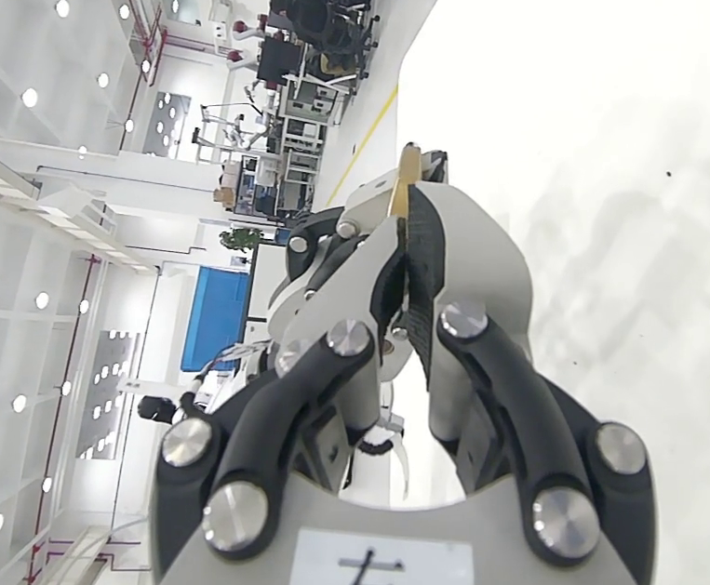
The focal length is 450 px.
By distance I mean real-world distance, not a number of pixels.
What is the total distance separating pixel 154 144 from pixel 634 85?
6398mm

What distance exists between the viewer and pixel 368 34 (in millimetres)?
4144

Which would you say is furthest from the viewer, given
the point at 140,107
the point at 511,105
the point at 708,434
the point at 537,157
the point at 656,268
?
the point at 140,107

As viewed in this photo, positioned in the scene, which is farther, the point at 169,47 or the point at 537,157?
the point at 169,47

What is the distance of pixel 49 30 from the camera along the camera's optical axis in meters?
4.160

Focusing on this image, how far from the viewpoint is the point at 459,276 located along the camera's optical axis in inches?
3.82

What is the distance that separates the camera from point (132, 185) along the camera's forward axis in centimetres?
468.2

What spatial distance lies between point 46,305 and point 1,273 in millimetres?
911

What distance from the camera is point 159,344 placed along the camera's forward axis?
5900 mm

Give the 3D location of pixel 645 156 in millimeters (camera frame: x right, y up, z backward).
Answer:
(141, 65, -199)

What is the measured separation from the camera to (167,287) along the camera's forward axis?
592.3cm

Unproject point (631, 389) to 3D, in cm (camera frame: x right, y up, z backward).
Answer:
(13.1, -4.6, -21.2)

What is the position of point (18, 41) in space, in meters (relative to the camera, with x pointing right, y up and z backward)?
(-3.148, 2.298, -3.819)

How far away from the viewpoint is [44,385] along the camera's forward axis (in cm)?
558.9

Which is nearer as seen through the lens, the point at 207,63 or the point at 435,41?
the point at 435,41

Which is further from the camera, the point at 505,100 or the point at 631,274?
the point at 505,100

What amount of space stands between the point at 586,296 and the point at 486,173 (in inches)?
5.91

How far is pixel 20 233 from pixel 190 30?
335.9cm

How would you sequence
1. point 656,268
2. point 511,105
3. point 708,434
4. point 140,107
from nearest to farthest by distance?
point 708,434
point 656,268
point 511,105
point 140,107

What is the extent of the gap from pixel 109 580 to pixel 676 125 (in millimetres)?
7003

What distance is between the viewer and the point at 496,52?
33.8 centimetres

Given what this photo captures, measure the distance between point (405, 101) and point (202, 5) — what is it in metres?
6.458

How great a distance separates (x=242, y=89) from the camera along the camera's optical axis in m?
5.604
